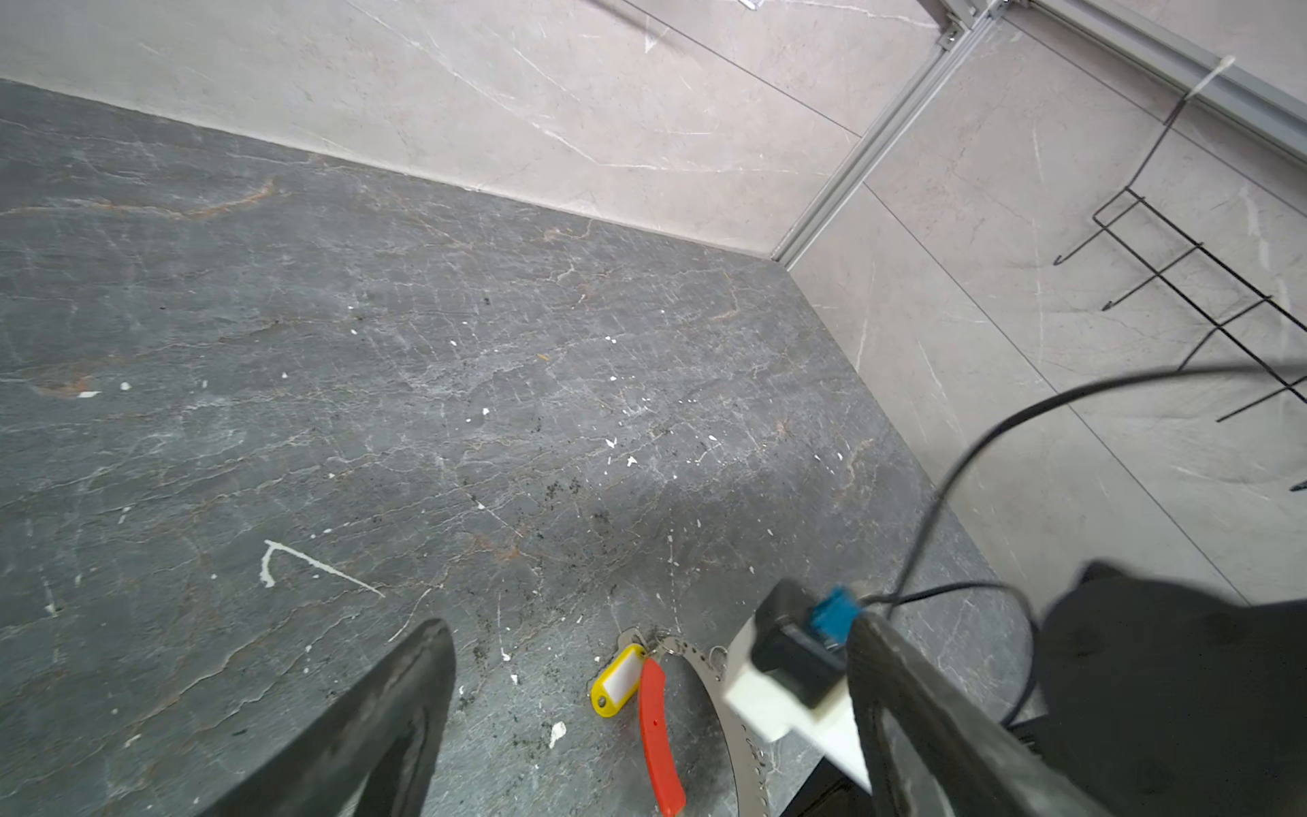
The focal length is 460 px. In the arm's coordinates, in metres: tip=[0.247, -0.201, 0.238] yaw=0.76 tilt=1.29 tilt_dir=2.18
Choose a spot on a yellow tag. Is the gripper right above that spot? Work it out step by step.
Yellow tag: at (615, 687)
Spot straight below the gripper: (447, 793)
Gap right in the picture ≈ 0.089 m
Gap up in the picture ≈ 0.052 m
Picture right, in the arm's axes = (cos(yaw), sin(yaw)) = (cos(0.76), sin(0.76)) = (0.725, 0.689)
Picture up, in the arm's axes = (-sin(yaw), cos(yaw)) = (-0.689, 0.725)
Move = gap right * picture right + gap up * picture up = 0.089 * (0.725, 0.689) + 0.052 * (-0.689, 0.725) = (0.029, 0.099) m
Goal = tip + move = (0.247, -0.201) + (0.029, 0.099) = (0.276, -0.102) m
Distance to move = sqrt(0.029^2 + 0.099^2) = 0.103 m
Lined up (within 0.02 m)? 0.103 >= 0.02, so no
